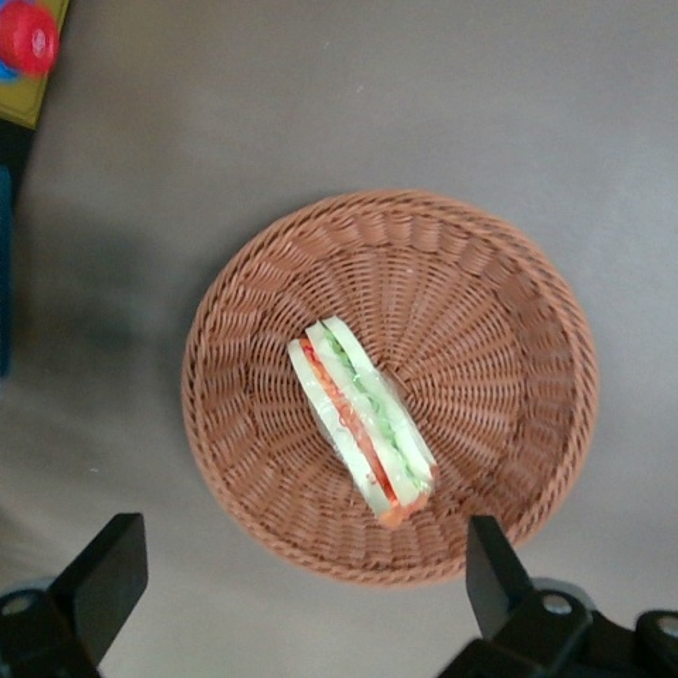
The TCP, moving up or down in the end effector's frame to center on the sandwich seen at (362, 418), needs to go 2.7 centimetres down.
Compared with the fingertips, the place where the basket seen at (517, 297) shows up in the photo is higher.
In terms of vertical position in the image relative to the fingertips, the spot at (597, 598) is further down.
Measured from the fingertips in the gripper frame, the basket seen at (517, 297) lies 13.3 centimetres to the right, 4.8 centimetres up and 24.1 centimetres forward.
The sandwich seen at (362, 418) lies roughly 19.4 centimetres from the fingertips.
